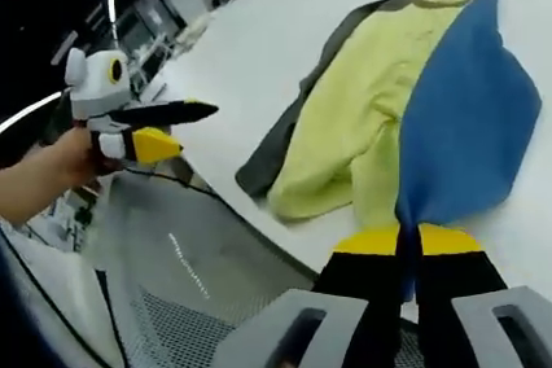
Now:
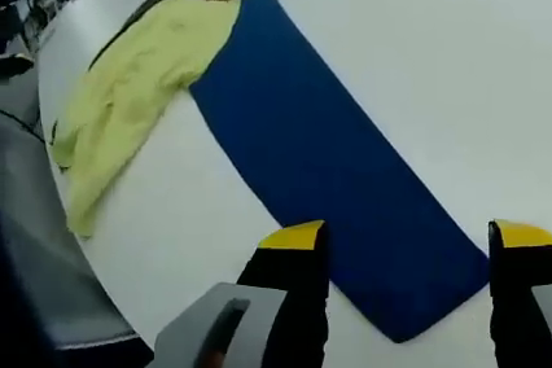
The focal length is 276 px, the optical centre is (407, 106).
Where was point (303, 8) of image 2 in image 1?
out of view
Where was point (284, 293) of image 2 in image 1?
on the gripper
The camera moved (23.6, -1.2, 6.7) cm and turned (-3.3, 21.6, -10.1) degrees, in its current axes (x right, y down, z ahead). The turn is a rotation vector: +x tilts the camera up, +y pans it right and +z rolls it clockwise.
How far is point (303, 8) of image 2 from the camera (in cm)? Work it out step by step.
Same point in image 1: out of view, so can't triangulate
Estimated depth ≈ 32.7 cm
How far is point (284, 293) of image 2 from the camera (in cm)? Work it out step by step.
Same point in image 1: it moves with the camera, so can't triangulate
Estimated depth ≈ 5.7 cm
